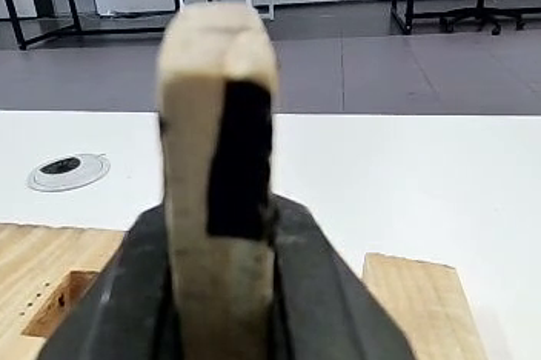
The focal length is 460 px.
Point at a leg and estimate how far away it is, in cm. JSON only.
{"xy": [202, 79], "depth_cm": 5.5}
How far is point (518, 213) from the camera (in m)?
0.234
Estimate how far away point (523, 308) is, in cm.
18.2
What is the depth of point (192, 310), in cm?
6.2
